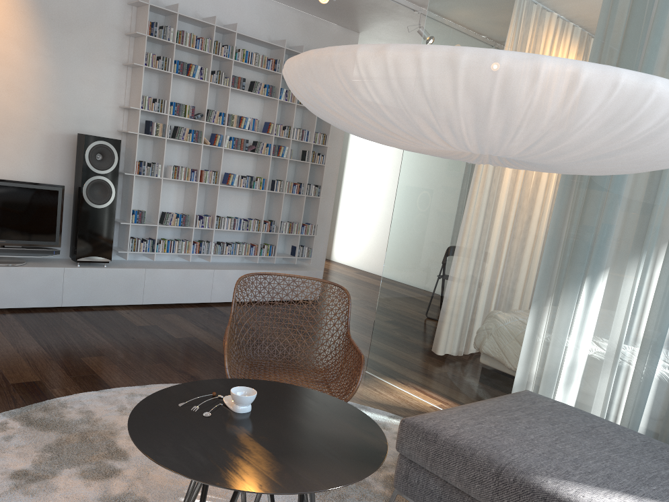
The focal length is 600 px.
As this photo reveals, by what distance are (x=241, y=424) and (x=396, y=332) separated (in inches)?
84.5

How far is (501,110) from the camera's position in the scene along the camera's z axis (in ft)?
4.85

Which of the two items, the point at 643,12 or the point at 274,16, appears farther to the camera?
the point at 274,16

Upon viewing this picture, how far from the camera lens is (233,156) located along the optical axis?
18.6 feet

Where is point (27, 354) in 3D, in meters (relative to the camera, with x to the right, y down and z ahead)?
(-1.83, 0.62, 3.53)

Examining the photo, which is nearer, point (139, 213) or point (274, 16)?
point (139, 213)

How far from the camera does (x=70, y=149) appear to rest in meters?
4.73

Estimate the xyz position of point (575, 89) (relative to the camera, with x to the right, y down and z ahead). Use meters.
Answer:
(0.55, -0.37, 1.38)

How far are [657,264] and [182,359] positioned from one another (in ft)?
9.18

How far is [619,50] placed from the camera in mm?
2938

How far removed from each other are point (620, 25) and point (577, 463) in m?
2.09

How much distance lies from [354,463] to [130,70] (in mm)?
4146

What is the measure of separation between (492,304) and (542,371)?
47cm

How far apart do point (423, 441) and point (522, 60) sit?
1.47 m

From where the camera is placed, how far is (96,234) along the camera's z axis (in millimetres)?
4653

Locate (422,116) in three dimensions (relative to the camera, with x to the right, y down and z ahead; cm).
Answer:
(23, -36, 161)

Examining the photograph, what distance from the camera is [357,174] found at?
9094 mm

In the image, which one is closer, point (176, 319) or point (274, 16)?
point (176, 319)

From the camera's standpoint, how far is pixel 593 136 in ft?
5.02

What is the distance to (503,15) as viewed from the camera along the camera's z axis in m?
3.44

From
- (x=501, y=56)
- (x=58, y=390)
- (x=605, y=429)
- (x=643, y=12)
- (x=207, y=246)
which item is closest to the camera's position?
(x=501, y=56)

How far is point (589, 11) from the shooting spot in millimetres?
3061

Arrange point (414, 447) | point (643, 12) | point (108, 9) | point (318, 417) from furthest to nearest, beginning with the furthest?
point (108, 9), point (643, 12), point (414, 447), point (318, 417)
